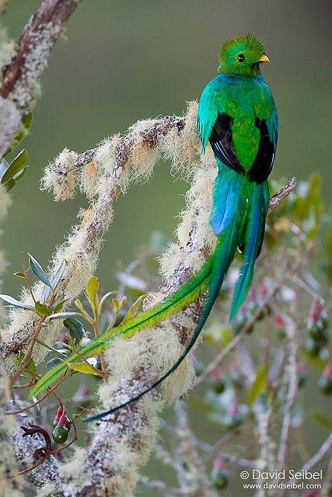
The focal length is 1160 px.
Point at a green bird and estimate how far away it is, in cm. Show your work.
Position in the image: (232, 192)
Opposite edges: (111, 413), (263, 46)
Size in the image = √((263 − 111)² + (413 − 46)²) = 397 px
True size ≈ 54.0 cm
Distance from the camera = focal length × true size / size in the image = 1160 × 54.0 / 397 = 157.8 cm
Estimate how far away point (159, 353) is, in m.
1.380
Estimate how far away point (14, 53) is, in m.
1.263
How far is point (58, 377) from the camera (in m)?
1.414
